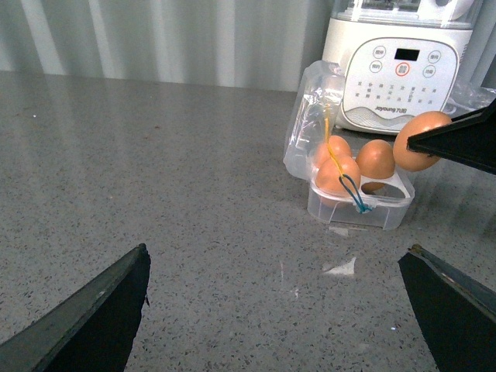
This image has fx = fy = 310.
hmm, the brown egg at pixel (411,160)... left of my hand or right?
Answer:
The answer is right.
By how much should the gripper move forward to bring its tips level with the brown egg at pixel (411,160)?
Answer:
Still 17 cm.
